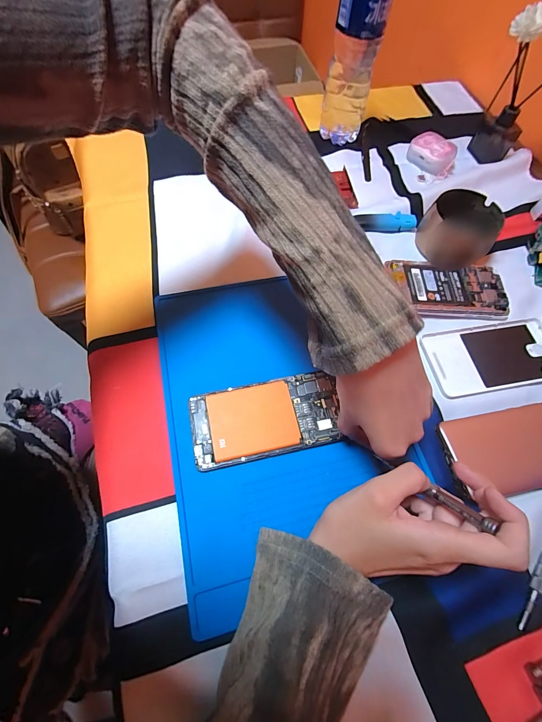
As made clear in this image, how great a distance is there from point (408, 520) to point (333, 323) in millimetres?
133

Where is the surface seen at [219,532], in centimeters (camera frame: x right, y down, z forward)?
(-4.4, 14.5, 24.4)

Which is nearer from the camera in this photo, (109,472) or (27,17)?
(27,17)

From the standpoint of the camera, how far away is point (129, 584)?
0.23 m

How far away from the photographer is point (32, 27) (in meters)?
0.15

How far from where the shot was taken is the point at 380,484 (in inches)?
7.78

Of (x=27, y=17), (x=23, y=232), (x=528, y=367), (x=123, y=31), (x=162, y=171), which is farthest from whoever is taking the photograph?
(x=23, y=232)

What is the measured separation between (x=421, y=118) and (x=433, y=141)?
0.14 metres

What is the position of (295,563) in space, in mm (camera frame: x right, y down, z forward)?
(18, 146, 206)

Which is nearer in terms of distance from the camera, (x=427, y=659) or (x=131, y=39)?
(x=131, y=39)

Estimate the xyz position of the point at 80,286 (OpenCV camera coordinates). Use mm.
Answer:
(-469, -179, 751)

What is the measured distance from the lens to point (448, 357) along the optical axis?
0.33 m

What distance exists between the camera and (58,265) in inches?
30.01

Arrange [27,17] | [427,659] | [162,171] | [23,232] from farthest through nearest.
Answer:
[23,232] → [162,171] → [427,659] → [27,17]

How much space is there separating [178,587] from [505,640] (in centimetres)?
25.7

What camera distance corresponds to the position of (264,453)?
271mm

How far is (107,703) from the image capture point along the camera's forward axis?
502mm

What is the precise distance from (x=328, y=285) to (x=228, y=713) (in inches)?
10.22

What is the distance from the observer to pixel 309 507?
0.26 meters

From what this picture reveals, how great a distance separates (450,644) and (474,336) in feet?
0.96

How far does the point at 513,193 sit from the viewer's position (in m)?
0.46

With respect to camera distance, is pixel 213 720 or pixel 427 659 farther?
pixel 427 659

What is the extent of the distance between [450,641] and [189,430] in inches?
10.59
